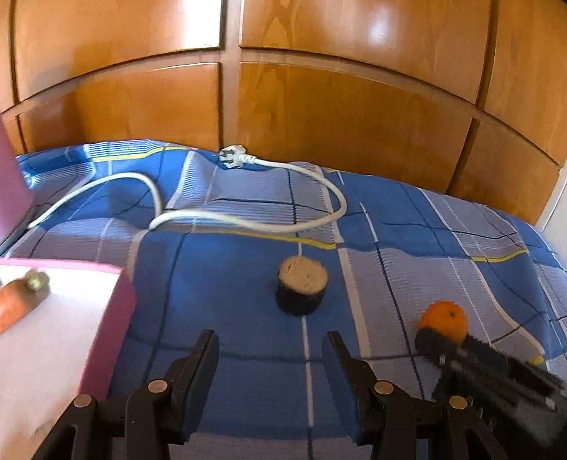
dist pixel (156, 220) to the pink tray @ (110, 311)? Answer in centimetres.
approx. 9.6 cm
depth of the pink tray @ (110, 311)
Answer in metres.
approx. 0.117 m
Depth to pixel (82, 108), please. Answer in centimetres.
approx. 27.8 cm
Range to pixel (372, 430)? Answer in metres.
approx. 0.055 m
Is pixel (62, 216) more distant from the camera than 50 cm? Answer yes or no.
no
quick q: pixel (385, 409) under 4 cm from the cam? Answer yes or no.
no
